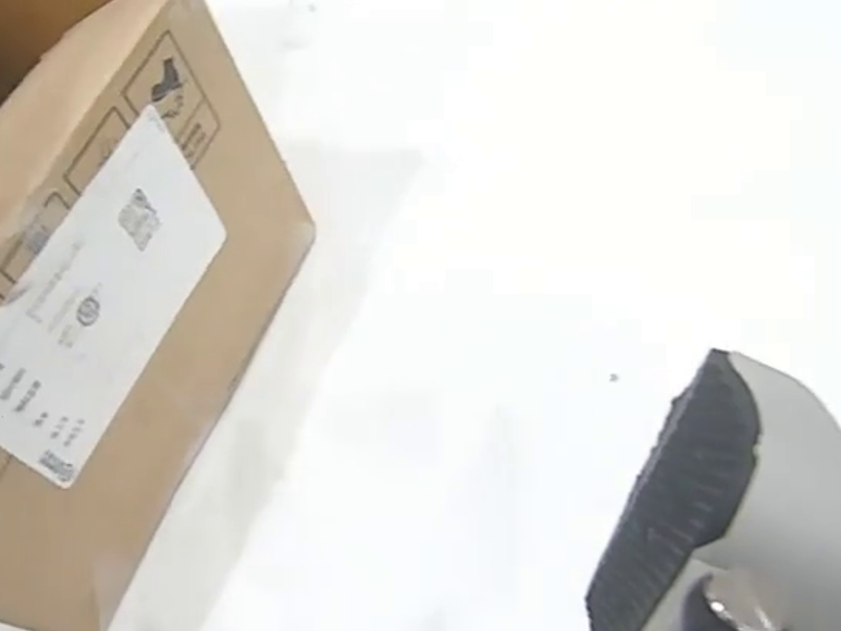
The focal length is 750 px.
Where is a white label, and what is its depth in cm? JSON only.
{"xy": [53, 367], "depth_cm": 25.9}
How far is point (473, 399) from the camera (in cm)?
33.0
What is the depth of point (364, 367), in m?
0.355
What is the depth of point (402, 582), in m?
0.304
